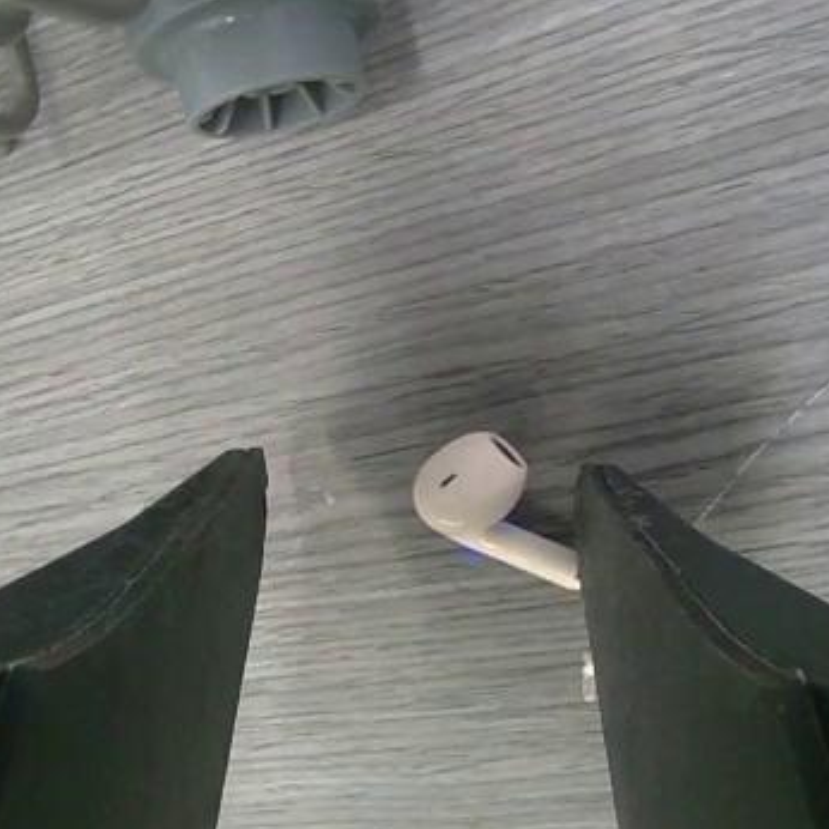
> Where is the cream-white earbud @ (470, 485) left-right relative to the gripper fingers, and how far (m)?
0.008 m to the right.
